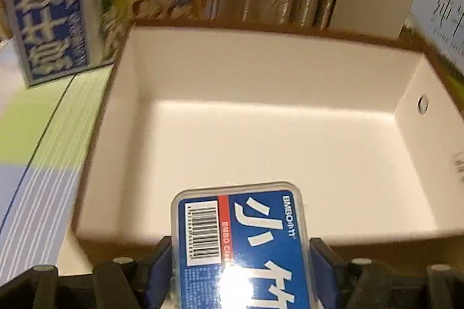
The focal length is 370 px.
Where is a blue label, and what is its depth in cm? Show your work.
Pixel: (243, 275)
Opposite edges: (179, 275), (305, 265)
Span in pixels = √((305 − 179)² + (275 − 265)²) = 126 px
Actual span ≈ 4.6 cm
Distance from the camera = focal length × actual span ÷ span in pixels = 370 × 4.6 ÷ 126 = 13.5 cm
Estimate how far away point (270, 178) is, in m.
0.381
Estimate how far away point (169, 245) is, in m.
0.133
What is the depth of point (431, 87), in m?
0.378
